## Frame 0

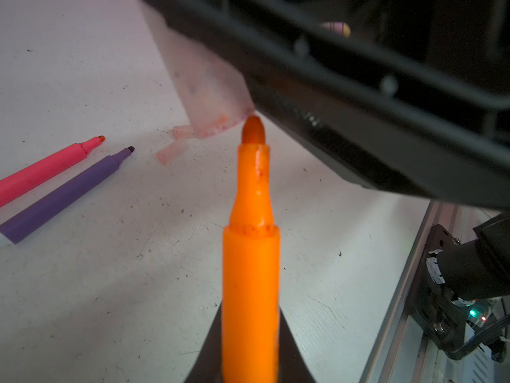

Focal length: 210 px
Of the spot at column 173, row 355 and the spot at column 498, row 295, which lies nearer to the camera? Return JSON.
{"answer": "spot at column 173, row 355"}
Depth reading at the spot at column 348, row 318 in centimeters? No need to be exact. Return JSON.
{"answer_cm": 23}
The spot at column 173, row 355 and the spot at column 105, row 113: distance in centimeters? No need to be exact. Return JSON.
{"answer_cm": 24}
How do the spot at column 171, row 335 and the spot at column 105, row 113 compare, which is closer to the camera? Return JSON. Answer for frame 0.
{"answer": "spot at column 171, row 335"}
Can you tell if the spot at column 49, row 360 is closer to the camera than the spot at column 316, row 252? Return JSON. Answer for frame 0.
{"answer": true}
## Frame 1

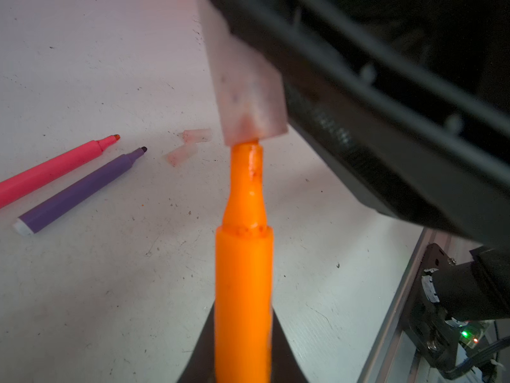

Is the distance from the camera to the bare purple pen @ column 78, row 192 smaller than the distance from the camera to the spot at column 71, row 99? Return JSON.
{"answer": true}
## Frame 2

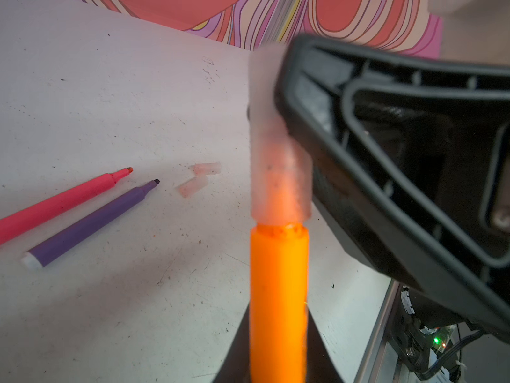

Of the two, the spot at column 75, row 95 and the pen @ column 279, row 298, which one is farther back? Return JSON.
{"answer": "spot at column 75, row 95"}
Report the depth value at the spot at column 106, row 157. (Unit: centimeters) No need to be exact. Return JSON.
{"answer_cm": 26}
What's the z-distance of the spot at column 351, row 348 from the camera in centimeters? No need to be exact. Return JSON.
{"answer_cm": 26}
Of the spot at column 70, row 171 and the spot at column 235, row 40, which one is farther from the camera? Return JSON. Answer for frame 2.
{"answer": "spot at column 235, row 40"}
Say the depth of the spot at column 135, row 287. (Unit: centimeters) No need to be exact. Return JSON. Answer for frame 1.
{"answer_cm": 17}
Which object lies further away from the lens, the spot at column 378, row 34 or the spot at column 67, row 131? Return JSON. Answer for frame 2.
{"answer": "spot at column 378, row 34"}
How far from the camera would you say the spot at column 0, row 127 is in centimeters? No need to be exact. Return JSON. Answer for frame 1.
{"answer_cm": 18}
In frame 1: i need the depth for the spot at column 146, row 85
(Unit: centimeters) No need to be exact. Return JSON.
{"answer_cm": 29}
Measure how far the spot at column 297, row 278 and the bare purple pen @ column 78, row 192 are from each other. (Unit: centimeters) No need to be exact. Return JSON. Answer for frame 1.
{"answer_cm": 23}
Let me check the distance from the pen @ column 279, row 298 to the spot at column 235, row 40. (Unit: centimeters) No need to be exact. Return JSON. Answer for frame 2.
{"answer_cm": 81}
